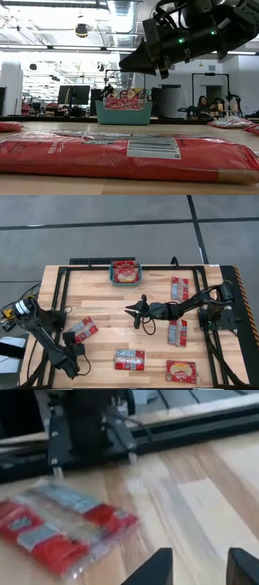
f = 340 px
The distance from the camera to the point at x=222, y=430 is 0.522 m.
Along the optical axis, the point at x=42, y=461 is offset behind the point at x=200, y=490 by 0.089 m.
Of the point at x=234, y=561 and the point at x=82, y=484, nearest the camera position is the point at x=234, y=561.
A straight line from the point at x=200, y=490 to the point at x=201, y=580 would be 0.147 m long.
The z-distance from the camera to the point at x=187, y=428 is 0.542 m.
